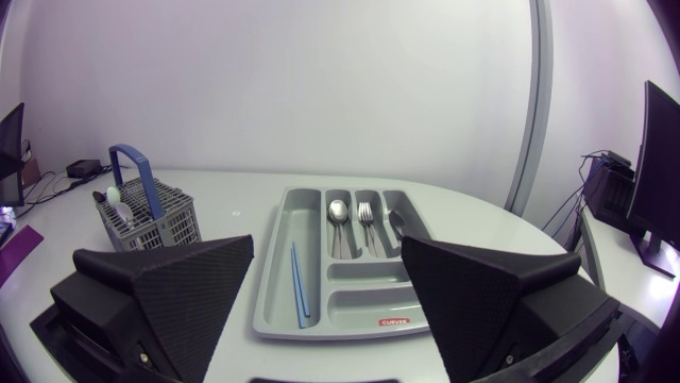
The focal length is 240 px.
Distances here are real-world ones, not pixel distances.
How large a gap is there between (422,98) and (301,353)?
732 millimetres

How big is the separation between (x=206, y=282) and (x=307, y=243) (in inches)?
15.79

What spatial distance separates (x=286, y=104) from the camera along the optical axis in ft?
2.334

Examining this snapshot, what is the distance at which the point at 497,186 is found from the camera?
0.810m

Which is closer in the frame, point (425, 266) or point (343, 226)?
point (425, 266)

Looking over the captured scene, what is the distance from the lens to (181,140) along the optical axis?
2.477 feet

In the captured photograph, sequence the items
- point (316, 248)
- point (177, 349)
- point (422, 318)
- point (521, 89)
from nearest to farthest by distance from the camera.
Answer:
point (177, 349), point (422, 318), point (316, 248), point (521, 89)

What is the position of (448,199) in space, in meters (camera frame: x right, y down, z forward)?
(0.345, 0.058, 0.642)

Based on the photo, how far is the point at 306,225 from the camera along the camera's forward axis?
51.2 cm

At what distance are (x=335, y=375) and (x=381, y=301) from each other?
0.127 metres

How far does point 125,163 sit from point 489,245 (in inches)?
52.25

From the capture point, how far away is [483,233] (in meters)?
0.480

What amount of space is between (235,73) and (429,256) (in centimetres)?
76.8

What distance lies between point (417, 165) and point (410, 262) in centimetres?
74.4

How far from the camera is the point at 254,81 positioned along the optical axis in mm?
680

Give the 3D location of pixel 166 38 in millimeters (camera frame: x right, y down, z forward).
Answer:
(-579, -497, 599)

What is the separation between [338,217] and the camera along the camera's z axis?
51.6cm

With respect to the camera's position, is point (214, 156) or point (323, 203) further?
point (214, 156)

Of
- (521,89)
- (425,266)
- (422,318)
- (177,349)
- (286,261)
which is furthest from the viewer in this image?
(521,89)

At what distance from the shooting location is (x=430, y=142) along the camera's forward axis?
0.752 meters

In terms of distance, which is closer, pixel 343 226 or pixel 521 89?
pixel 343 226

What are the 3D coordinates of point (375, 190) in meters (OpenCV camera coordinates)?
(0.104, 0.027, 0.548)

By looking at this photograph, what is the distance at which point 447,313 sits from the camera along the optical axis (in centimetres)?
6.2
